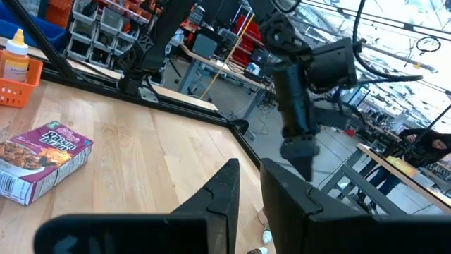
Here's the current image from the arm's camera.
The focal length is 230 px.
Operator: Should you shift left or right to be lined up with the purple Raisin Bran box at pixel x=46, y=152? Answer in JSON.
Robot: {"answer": "left"}
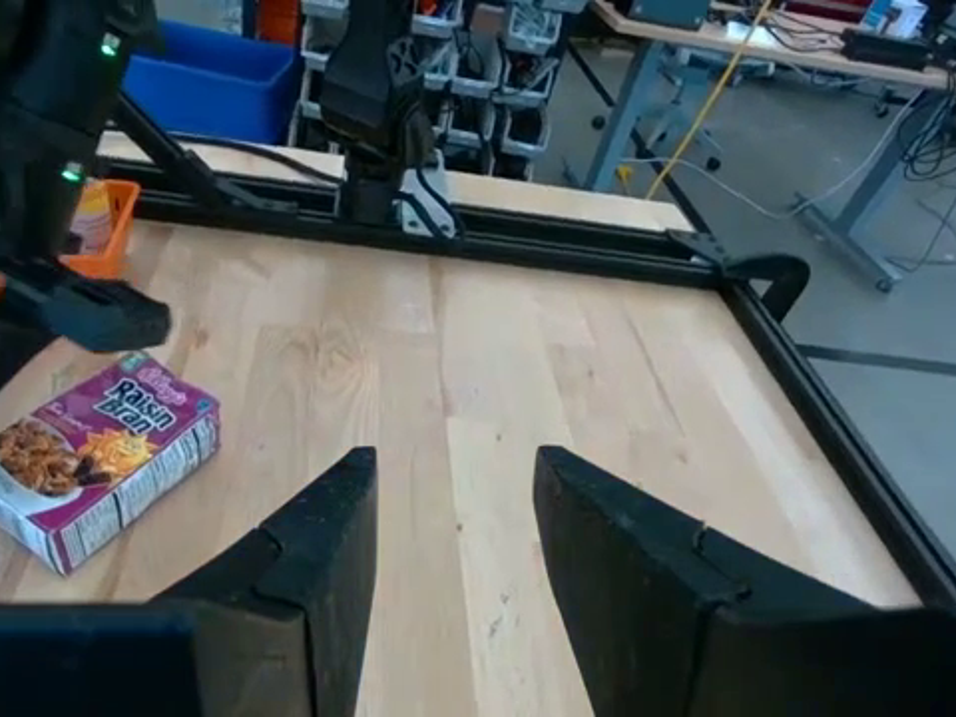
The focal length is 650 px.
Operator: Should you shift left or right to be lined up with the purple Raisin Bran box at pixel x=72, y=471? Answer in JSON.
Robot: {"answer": "left"}
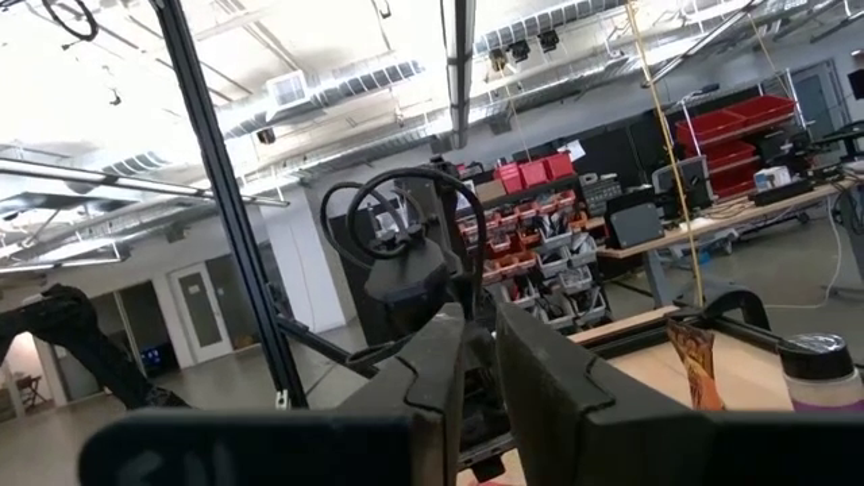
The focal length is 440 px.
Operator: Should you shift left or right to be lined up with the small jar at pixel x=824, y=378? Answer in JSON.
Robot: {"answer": "right"}
